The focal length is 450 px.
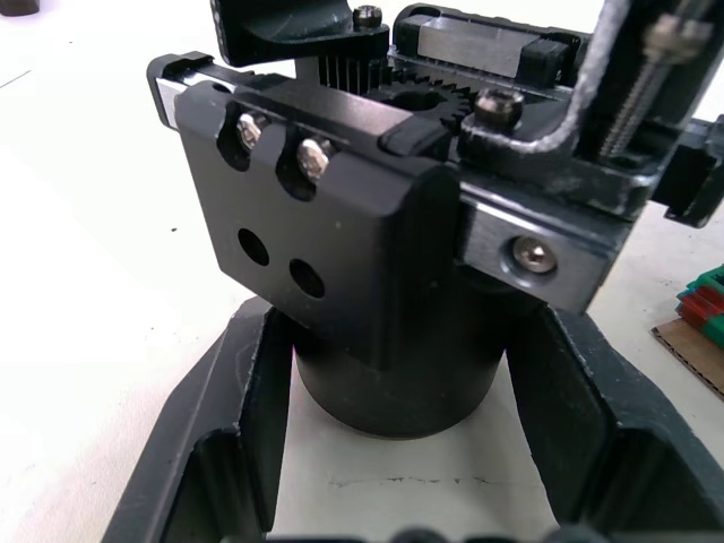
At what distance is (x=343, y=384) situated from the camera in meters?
0.078

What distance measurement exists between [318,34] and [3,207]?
13.6cm

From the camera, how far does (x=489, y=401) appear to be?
0.318 ft

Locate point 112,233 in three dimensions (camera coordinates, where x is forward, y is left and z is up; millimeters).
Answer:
(136, 77, 11)

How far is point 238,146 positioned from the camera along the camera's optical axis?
5.8cm

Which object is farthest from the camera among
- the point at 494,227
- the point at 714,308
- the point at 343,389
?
the point at 714,308

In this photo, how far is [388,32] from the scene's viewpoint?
7.1cm

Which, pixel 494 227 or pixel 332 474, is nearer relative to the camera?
pixel 494 227

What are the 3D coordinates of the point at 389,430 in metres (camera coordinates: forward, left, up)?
(0.084, -0.005, -0.030)

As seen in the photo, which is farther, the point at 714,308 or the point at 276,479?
the point at 714,308

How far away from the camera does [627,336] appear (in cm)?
11.1

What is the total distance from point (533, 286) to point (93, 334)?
105 millimetres

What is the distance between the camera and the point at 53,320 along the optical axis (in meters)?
0.112

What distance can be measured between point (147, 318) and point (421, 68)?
88 millimetres

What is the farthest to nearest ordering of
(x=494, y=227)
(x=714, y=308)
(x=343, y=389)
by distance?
1. (x=714, y=308)
2. (x=343, y=389)
3. (x=494, y=227)

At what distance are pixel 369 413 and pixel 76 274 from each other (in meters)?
0.096

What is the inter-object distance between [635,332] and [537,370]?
5.7 cm

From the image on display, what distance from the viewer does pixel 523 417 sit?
3.04 inches

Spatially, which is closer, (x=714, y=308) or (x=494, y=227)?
(x=494, y=227)

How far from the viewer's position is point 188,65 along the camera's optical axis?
71 millimetres

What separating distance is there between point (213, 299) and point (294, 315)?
0.202ft

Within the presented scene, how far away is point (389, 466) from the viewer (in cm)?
8.8

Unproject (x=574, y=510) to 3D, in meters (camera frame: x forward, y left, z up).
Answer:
(0.064, -0.031, -0.035)
